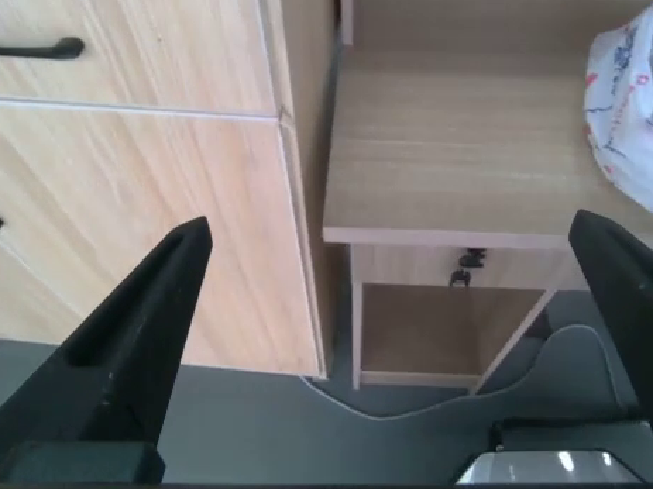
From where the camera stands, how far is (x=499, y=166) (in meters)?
0.53

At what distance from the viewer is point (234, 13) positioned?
346mm

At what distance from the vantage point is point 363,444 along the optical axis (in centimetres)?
102.0

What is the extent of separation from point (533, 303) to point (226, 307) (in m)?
0.49

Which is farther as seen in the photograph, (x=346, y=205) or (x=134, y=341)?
(x=346, y=205)

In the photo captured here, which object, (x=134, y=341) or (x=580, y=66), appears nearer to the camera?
(x=134, y=341)

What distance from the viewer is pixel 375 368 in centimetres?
99.4

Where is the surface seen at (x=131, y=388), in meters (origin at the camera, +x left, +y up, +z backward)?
(0.035, -0.026, -0.086)

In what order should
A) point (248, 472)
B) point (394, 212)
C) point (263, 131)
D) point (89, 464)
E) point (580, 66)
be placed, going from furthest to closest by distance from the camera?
point (248, 472) → point (580, 66) → point (394, 212) → point (263, 131) → point (89, 464)

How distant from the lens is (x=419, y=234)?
0.48m

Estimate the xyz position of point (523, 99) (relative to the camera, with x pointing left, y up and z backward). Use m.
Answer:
(-0.256, 0.188, -0.593)

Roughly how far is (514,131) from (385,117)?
0.16 meters

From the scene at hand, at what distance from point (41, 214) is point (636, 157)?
0.69 meters

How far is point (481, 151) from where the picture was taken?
542 mm

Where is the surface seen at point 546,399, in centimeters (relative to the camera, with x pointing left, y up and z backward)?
(-50.8, -35.9, -105.0)

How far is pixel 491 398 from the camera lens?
1.06m

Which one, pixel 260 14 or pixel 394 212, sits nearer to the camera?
pixel 260 14

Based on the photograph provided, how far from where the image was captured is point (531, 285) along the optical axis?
58.9 centimetres

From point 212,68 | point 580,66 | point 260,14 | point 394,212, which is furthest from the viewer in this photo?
point 580,66

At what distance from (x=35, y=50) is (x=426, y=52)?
0.48 metres

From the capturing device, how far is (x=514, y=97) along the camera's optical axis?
0.59 metres

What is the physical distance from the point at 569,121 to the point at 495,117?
0.299ft

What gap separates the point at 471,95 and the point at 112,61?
1.384 ft
